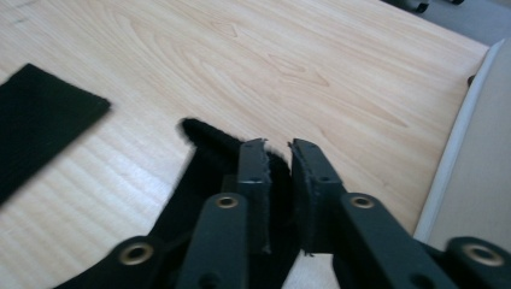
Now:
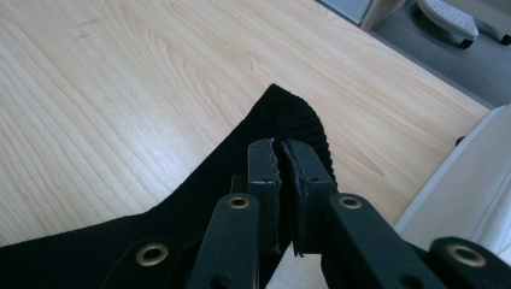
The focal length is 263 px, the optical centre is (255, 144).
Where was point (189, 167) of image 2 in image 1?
[187, 153]
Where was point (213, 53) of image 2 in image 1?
[187, 23]
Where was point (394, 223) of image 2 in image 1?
[432, 178]
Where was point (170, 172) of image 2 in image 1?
[164, 162]
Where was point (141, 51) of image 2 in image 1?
[99, 30]
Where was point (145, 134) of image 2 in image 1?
[123, 122]
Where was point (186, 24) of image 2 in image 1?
out of view
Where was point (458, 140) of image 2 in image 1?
[469, 79]
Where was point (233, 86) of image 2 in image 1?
[218, 55]
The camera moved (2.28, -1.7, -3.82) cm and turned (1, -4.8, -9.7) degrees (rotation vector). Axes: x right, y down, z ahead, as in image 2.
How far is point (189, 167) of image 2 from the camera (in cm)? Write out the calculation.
Same point in image 1: (187, 153)
Lens distortion: small
Corrected for the turn = (187, 153) rotated by (-1, 4.8, 9.7) degrees = (209, 148)
Parallax in x = 209 - 189 = 20 px
Pixels from centre = 209 - 255 = -46 px
Depth = (focal length · move right - pixels from centre · move ahead) / parallax = (263 · 2.28 - (-46) · (-3.82)) / 20 = (599.64 - 175.72) / 20 = 423.92 / 20 = 21.2 cm
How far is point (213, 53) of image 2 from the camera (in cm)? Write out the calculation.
Same point in image 1: (187, 23)
Lens distortion: small
Corrected for the turn = (187, 23) rotated by (-1, 4.8, 9.7) degrees = (231, 23)
Parallax in y = 23 - 53 = -30 px
Pixels from centre = 23 - 144 = -121 px
Depth = (focal length · move down - pixels from centre · move ahead) / parallax = (263 · (-1.7) - (-121) · (-3.82)) / (-30) = (-447.1 - 462.22) / (-30) = -909.32 / (-30) = 30.3 cm
